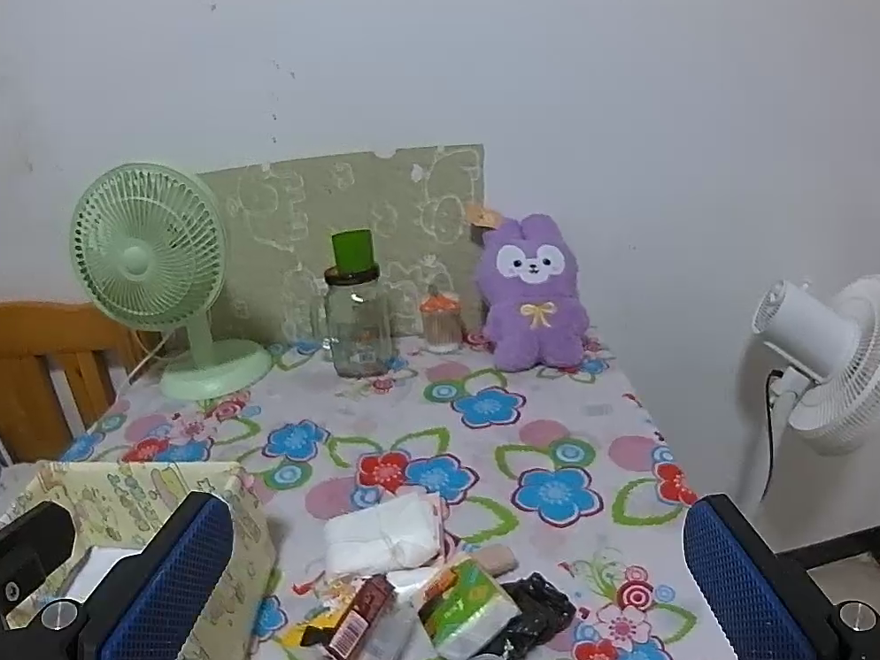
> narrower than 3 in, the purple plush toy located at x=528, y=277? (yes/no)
no
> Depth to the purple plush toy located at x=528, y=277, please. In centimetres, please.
Somewhere near 69 cm.
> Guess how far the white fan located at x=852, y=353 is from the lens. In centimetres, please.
Around 63 cm.
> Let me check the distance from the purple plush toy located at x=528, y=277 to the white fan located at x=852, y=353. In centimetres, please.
Best guess: 49 cm.
